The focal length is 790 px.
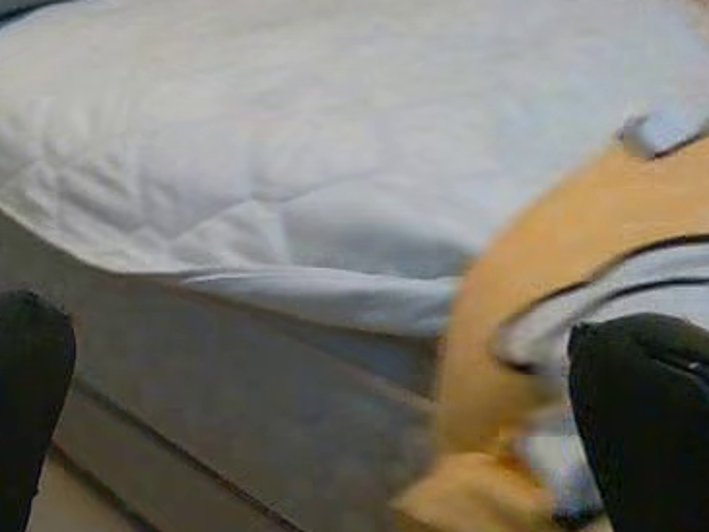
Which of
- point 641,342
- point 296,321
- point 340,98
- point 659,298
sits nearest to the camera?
point 641,342

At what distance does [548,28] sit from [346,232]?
0.32 metres

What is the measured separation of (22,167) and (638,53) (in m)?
0.56

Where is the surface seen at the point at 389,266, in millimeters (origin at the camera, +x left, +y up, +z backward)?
(-21, -1, -494)

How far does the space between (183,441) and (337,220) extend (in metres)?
0.34

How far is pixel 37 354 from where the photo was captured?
88 mm

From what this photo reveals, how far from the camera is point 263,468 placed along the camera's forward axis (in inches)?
26.38

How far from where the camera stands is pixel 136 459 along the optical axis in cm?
88.8

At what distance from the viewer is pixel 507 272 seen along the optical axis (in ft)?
1.35

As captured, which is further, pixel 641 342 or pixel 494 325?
pixel 494 325

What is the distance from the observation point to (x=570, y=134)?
0.54 metres

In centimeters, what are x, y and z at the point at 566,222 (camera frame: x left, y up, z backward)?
(-10.3, 2.1, -41.1)

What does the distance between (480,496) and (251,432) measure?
329 millimetres

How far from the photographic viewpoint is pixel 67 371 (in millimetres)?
99

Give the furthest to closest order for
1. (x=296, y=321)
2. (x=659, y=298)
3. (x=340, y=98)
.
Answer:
(x=340, y=98), (x=296, y=321), (x=659, y=298)

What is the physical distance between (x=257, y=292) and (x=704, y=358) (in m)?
0.47

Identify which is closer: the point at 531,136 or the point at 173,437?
the point at 531,136

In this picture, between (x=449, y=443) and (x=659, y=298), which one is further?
(x=449, y=443)

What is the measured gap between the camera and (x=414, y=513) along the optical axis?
40.4 cm

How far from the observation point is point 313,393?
0.57 meters

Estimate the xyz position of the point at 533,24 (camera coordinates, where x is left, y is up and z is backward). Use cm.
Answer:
(-15.5, 21.2, -73.0)

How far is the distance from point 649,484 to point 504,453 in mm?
288

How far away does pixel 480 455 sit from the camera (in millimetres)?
385
